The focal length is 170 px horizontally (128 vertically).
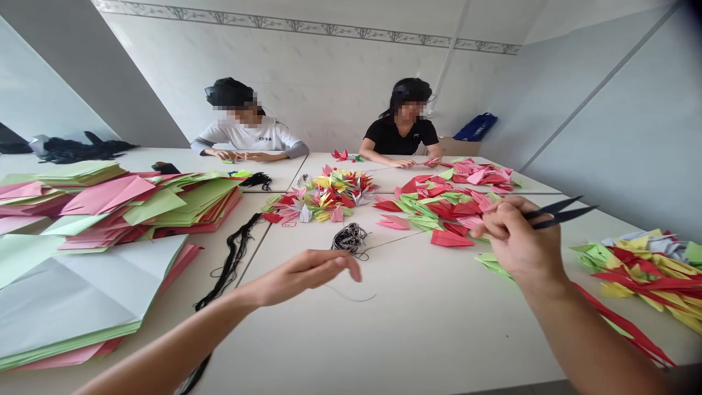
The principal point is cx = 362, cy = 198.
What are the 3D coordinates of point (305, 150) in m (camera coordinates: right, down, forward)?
(-0.359, -0.398, 1.094)

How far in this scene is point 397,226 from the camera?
1.670ft

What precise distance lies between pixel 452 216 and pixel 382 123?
0.956m

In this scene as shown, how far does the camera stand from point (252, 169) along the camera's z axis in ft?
2.693

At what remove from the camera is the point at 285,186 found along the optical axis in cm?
70.6

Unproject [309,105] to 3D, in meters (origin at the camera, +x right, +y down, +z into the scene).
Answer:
(-0.504, -1.166, 1.644)

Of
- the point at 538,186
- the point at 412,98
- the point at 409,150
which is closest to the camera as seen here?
the point at 538,186

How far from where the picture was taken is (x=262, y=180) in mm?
717

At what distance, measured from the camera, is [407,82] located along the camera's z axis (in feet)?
2.965

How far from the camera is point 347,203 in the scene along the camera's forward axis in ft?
1.974

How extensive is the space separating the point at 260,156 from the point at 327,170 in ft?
1.316

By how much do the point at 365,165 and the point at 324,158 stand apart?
0.899 feet

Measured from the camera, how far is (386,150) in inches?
48.54

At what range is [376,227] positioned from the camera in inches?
20.21

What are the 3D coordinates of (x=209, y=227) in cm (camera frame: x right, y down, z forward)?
(-40.4, 10.4, 45.9)

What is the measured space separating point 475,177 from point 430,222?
52.4 centimetres

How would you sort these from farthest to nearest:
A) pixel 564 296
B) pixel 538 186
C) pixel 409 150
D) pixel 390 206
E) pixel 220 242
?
pixel 409 150
pixel 538 186
pixel 390 206
pixel 220 242
pixel 564 296

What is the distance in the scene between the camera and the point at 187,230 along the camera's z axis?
0.429 meters

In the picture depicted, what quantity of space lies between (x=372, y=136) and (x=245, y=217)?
1.000 m

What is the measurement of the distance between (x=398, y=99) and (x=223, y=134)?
3.627ft

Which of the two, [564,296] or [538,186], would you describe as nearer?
[564,296]

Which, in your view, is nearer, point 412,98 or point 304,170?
point 304,170

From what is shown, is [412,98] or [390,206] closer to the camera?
[390,206]
